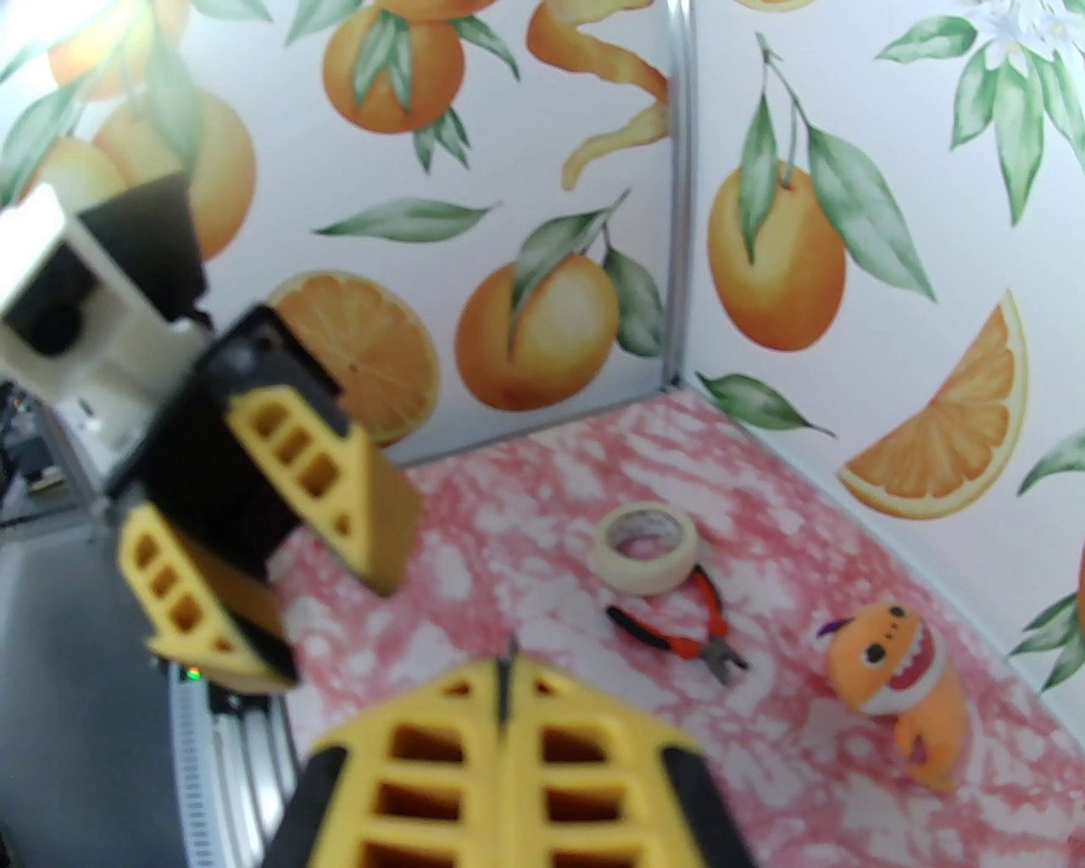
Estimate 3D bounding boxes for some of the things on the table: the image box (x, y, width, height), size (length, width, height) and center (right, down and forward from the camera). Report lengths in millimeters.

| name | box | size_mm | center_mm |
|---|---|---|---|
| red and black pliers | [606, 565, 143, 120] | [128, 117, 18] | [146, 204, 529] |
| masking tape roll | [593, 502, 105, 94] | [109, 106, 51] | [110, 130, 607] |

